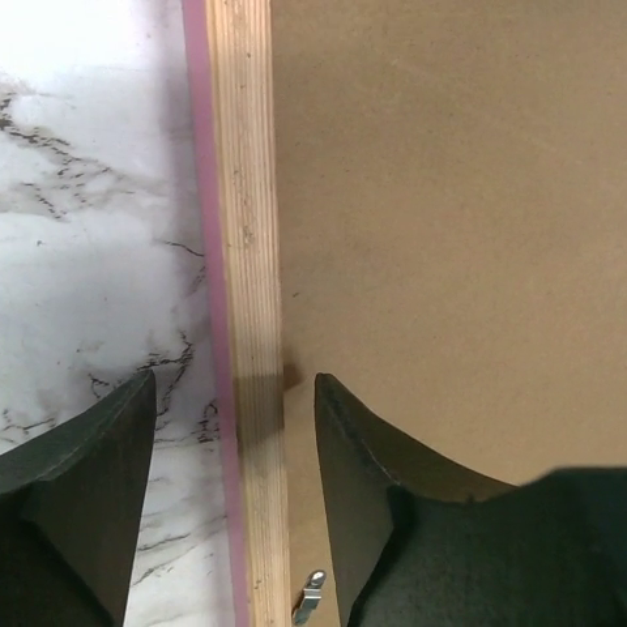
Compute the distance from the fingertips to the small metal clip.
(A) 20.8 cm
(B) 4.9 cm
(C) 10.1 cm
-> C
